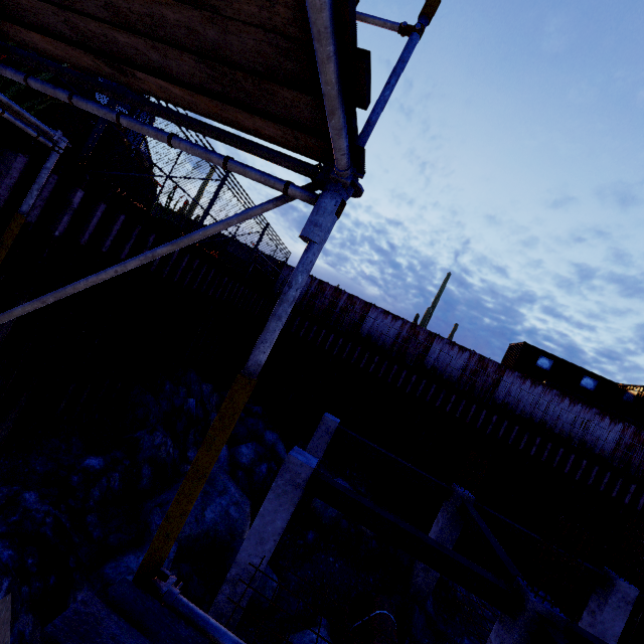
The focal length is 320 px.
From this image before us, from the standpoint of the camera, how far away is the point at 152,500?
8.58 m

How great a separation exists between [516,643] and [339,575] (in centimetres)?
606

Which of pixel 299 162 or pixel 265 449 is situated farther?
pixel 265 449

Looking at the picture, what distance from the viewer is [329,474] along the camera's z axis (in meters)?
14.6

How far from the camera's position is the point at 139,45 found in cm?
130

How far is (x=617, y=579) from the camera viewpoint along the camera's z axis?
31.7 feet

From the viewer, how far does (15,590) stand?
16.7ft

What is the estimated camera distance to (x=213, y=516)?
9.38 meters

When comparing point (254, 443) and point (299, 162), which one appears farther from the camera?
point (254, 443)

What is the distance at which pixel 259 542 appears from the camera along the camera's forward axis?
6.50 metres

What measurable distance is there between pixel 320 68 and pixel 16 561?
27.0 ft

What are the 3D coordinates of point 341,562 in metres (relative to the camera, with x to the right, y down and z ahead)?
(0.65, 8.02, 10.72)

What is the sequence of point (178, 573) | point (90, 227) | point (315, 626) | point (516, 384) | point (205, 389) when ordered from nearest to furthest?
point (90, 227), point (178, 573), point (315, 626), point (205, 389), point (516, 384)

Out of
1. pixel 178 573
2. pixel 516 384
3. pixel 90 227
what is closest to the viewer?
pixel 90 227

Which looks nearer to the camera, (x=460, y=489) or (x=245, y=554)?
(x=245, y=554)

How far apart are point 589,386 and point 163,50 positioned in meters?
27.3

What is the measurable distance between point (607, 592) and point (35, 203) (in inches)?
683

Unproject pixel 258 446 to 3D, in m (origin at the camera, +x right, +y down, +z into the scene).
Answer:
(-2.66, 5.18, 13.43)

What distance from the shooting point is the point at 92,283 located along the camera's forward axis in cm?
171

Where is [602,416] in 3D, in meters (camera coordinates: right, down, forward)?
(14.29, 4.80, 16.42)

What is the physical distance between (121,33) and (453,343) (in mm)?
18711

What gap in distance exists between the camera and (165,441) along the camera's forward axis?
9.52 meters

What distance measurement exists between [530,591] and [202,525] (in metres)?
7.81
